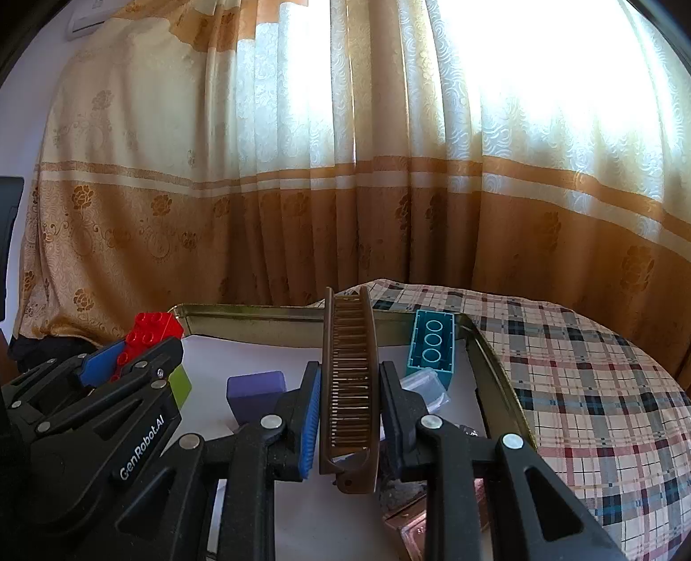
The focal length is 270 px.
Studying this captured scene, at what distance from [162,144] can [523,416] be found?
45.30 inches

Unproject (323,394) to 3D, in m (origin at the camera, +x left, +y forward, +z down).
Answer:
(0.009, 0.105, 0.047)

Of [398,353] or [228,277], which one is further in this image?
[228,277]

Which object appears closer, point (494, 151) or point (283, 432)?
point (283, 432)

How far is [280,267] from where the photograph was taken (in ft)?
3.365

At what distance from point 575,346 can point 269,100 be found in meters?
1.046

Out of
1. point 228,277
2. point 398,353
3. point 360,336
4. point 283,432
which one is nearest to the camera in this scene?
point 283,432

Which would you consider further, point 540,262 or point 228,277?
point 228,277

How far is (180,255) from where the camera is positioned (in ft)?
2.985

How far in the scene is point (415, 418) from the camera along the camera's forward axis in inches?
3.14

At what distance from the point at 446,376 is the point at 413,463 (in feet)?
0.363

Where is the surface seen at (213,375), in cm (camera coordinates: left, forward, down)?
(11.6, 21.0, 8.2)

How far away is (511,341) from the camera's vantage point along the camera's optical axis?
0.252 metres

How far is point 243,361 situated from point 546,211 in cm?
52.5

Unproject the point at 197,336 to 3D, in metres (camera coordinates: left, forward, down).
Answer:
(0.156, 0.254, 0.057)

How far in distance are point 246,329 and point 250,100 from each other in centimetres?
101.5

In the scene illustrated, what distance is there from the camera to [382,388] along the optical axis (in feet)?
0.336

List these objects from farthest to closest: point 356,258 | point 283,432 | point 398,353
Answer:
point 356,258 > point 398,353 > point 283,432

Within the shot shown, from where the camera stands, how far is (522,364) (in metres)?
0.219

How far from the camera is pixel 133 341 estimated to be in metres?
0.126

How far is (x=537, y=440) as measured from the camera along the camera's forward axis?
0.141m

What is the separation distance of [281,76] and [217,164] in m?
0.484

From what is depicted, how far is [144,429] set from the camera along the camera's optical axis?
59 mm
